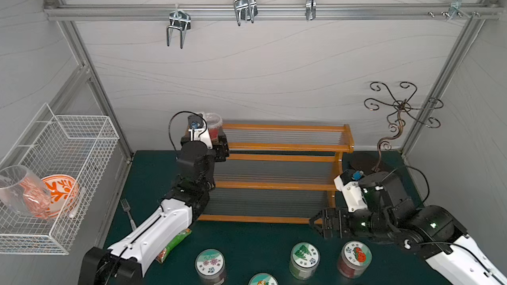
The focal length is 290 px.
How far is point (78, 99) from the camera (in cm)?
87.1
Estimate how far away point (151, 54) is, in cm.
94.3
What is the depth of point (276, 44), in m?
0.92
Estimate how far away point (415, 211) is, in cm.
52.4
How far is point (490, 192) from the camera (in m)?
0.82
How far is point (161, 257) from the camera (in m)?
0.91
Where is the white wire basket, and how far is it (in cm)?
(33, 202), 56.7 cm
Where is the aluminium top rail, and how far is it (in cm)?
(52, 11), 79.0 cm
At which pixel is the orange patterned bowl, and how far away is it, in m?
(64, 190), 0.691 m
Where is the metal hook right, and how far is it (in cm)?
(456, 8), 78.9 cm
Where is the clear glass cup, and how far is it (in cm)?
(15, 185), 49.2 cm
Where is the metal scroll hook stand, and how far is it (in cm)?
(403, 109), 93.0 cm
